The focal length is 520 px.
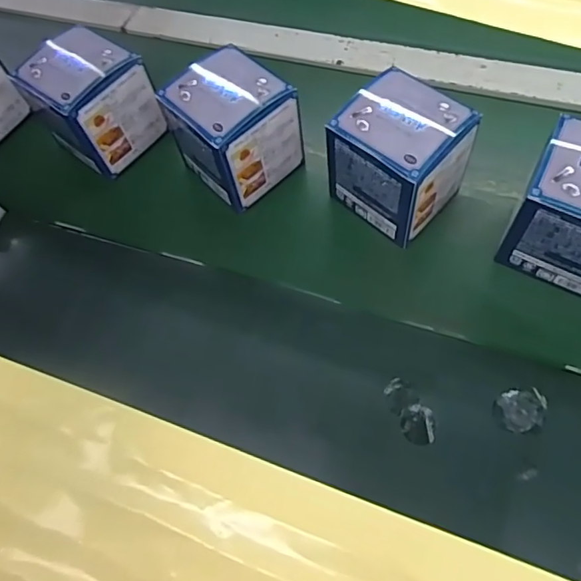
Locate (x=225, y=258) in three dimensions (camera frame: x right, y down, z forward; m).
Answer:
(-0.057, -0.031, 0.460)

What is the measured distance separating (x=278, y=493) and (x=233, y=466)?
0.033m

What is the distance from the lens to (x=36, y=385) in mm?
397

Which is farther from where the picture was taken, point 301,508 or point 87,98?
point 87,98

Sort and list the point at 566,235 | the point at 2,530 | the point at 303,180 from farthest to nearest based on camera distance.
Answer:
the point at 303,180 > the point at 2,530 > the point at 566,235

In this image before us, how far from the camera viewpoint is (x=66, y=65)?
410 millimetres

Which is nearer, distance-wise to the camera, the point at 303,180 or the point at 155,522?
the point at 155,522

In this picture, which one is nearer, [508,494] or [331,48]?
[508,494]

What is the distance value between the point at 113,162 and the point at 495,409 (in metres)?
0.369

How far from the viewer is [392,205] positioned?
0.377 m

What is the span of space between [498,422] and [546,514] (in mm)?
54

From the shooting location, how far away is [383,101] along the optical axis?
1.173 feet

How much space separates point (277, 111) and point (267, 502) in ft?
0.879

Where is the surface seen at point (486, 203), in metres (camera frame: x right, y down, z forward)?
(0.171, -0.077, 0.441)

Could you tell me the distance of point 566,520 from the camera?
332 mm

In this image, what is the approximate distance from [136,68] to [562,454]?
1.402 feet

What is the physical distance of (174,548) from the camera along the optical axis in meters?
0.346

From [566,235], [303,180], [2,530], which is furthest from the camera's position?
[303,180]

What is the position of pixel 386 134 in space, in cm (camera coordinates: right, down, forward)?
(6.7, -11.0, 34.8)

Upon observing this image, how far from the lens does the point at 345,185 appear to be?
408 mm

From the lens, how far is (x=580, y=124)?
334 millimetres

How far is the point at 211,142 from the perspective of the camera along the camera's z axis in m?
0.365

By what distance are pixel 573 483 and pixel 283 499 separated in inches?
7.08
